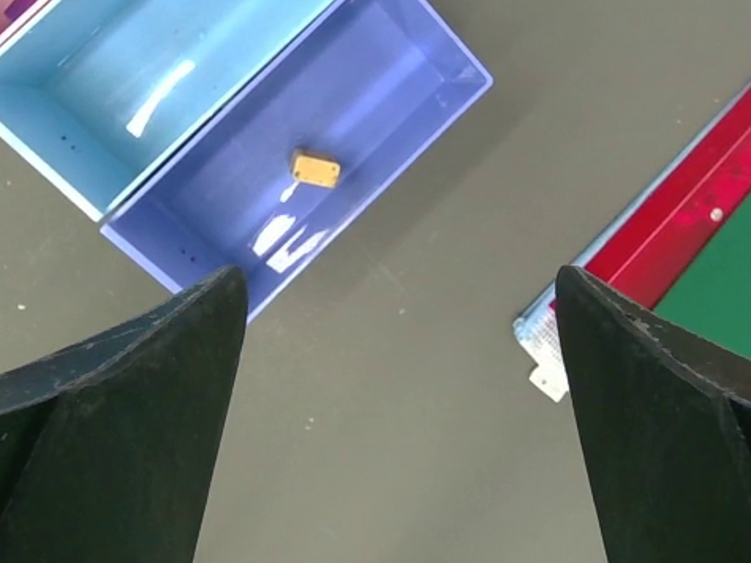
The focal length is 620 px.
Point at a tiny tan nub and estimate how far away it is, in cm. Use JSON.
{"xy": [312, 170], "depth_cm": 30.8}
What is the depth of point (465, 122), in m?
0.355
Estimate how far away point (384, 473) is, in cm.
37.8
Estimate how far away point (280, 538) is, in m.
0.372
